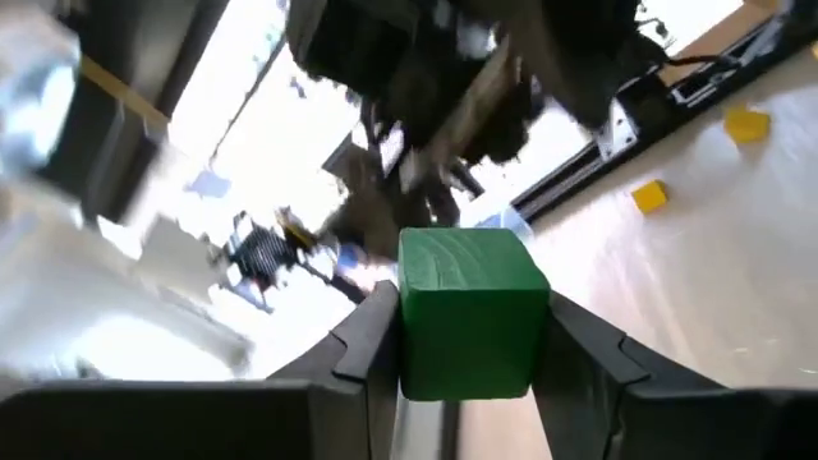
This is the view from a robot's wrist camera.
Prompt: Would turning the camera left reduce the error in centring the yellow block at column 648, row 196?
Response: no

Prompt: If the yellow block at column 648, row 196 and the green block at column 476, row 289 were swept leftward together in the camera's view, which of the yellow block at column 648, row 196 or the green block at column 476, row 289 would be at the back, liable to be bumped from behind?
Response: the yellow block

